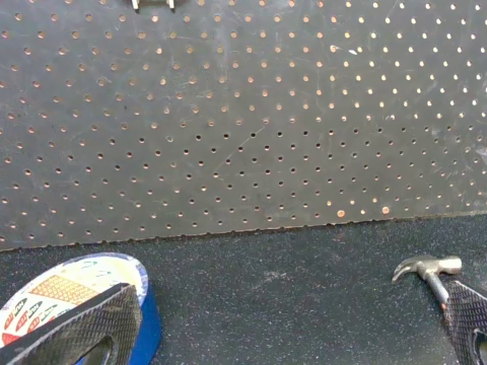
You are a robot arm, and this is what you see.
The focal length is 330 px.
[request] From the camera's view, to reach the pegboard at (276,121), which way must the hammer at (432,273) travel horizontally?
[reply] left
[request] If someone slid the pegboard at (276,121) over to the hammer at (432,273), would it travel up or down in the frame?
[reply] down
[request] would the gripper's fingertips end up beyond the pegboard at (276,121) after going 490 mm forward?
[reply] yes
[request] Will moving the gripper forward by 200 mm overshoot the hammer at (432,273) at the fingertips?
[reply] yes
